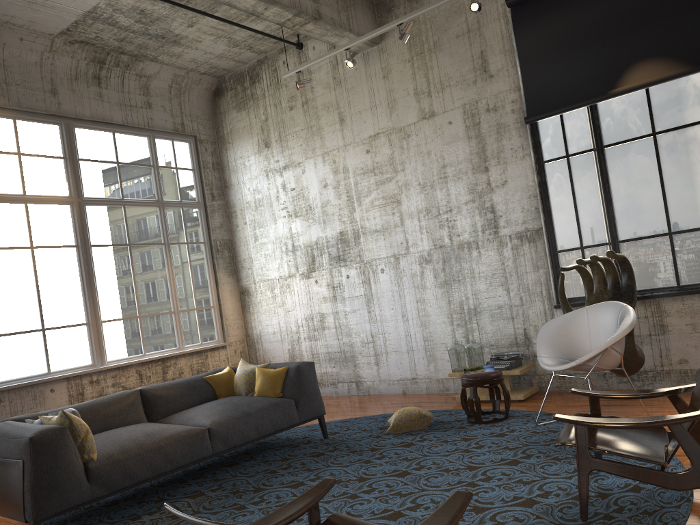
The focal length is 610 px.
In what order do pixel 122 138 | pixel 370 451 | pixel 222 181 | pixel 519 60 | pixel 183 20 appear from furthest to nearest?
1. pixel 222 181
2. pixel 122 138
3. pixel 183 20
4. pixel 519 60
5. pixel 370 451

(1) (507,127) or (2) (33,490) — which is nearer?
(2) (33,490)

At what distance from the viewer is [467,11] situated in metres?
7.25

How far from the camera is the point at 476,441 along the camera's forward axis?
5275mm

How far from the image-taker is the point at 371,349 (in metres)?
8.48

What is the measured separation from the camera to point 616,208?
650 cm

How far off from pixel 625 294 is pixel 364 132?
13.3 ft

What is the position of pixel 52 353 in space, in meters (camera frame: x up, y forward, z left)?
(-0.89, 7.60, 3.72)

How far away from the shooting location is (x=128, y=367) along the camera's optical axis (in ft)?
27.2

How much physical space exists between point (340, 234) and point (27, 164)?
4155 mm

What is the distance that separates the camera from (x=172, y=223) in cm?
927

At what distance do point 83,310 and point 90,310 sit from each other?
9cm

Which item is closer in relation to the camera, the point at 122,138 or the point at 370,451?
the point at 370,451

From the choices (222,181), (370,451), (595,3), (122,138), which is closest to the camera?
(370,451)

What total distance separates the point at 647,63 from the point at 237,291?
6.67m

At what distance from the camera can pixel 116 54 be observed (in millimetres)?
8510

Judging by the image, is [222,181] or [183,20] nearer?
[183,20]

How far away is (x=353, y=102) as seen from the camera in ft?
27.5

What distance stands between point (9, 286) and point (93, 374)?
1512mm

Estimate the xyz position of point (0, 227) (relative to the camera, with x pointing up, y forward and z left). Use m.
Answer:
(0.66, 7.30, 4.21)

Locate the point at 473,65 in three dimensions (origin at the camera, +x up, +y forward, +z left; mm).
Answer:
(2589, 7260, -1478)

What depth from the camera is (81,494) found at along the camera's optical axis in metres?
4.24

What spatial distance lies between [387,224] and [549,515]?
5.17 meters
